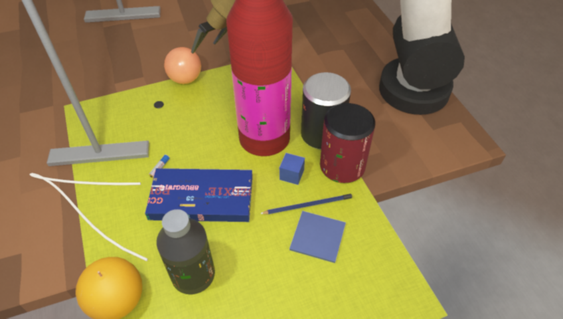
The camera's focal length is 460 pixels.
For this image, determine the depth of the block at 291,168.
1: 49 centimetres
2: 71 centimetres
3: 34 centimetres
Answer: 2
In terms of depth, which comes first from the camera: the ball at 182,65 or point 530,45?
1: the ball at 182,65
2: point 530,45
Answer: 1
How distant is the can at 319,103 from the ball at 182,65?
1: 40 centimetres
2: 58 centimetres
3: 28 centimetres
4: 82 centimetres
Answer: 3
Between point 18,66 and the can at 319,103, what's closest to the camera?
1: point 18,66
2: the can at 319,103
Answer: 2
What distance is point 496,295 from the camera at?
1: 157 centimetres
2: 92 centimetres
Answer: 1
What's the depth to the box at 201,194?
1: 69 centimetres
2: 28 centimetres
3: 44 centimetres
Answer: 1
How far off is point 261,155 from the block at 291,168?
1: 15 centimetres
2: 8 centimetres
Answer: 2
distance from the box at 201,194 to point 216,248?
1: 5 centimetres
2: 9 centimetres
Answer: 2
